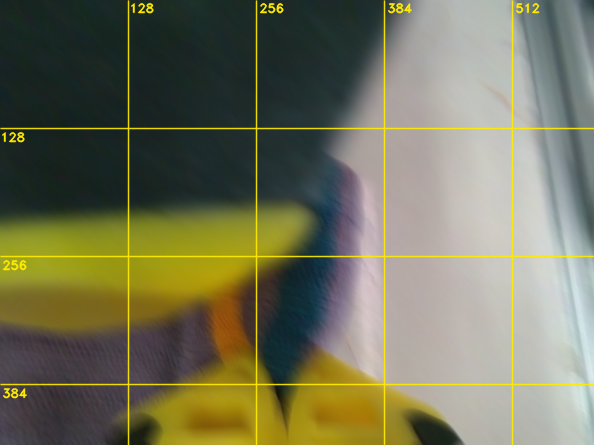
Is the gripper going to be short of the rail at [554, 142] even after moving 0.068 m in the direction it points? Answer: yes
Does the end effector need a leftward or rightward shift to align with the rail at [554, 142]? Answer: right
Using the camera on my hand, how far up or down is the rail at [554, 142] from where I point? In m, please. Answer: 0.036 m up
